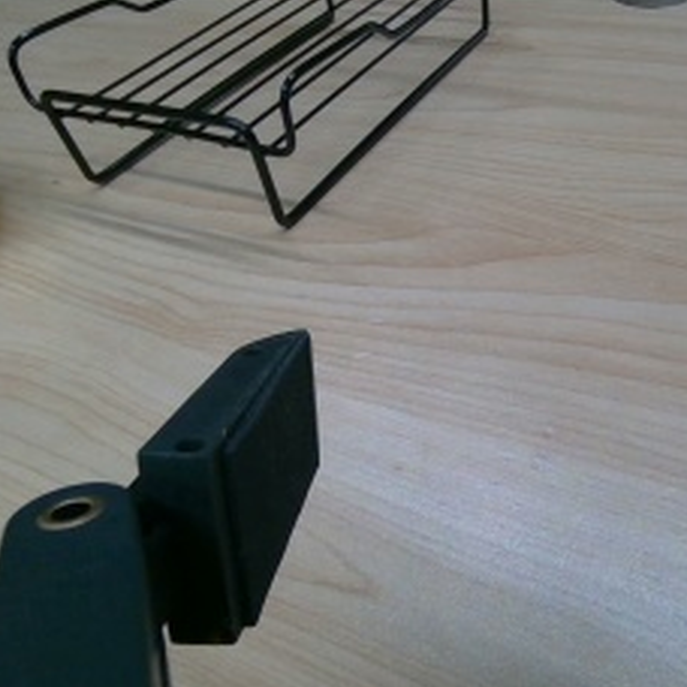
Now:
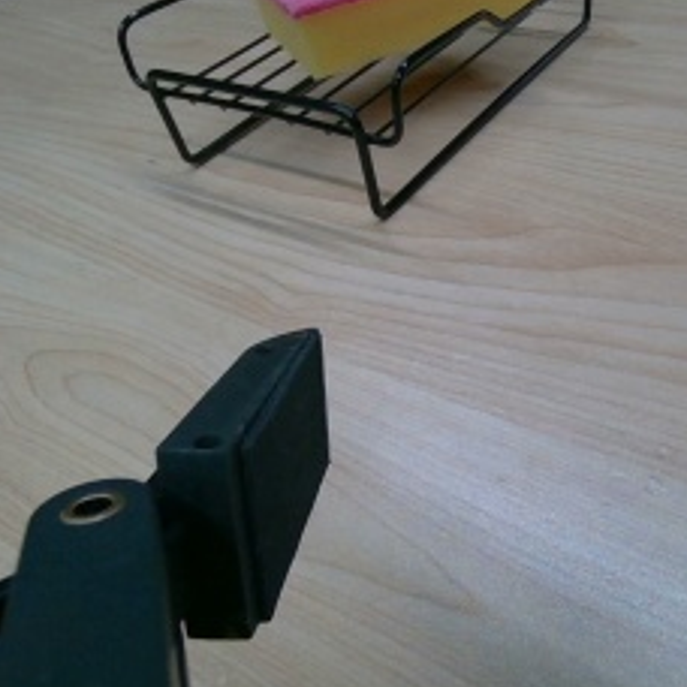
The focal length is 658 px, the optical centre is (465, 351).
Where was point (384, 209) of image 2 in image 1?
[287, 218]
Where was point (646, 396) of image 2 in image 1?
[534, 380]
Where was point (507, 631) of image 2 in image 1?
[401, 607]
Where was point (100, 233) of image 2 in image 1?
[3, 256]
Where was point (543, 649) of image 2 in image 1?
[435, 621]
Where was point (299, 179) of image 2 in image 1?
[205, 193]
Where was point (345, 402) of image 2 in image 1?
hidden
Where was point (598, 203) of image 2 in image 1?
[493, 201]
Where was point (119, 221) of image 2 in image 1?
[21, 243]
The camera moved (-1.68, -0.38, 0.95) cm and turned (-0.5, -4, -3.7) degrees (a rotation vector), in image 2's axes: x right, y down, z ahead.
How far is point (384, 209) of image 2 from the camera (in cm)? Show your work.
Match in image 1: (287, 218)
Lens distortion: small
Without the rotation = (287, 218) rotated by (0.5, 4, 3.7) degrees = (344, 205)
Shift in x = 344 - 384 = -40 px
Pixels from centre = 344 - 465 = -121 px
Depth = (focal length * move right - pixels from centre * move ahead) / shift = (658 * (-1.68) - (-121) * 0.95) / (-40) = (-1105.44 - (-114.95)) / (-40) = -990.49 / (-40) = 24.8 cm
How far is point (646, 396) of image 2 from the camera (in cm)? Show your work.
Match in image 1: (534, 380)
Lens distortion: small
Without the rotation = (534, 380) rotated by (0.5, 4, 3.7) degrees = (579, 380)
Shift in x = 579 - 646 = -67 px
Pixels from centre = 579 - 465 = 114 px
Depth = (focal length * move right - pixels from centre * move ahead) / shift = (658 * (-1.68) - 114 * 0.95) / (-67) = (-1105.44 - 108.3) / (-67) = -1213.74 / (-67) = 18.1 cm
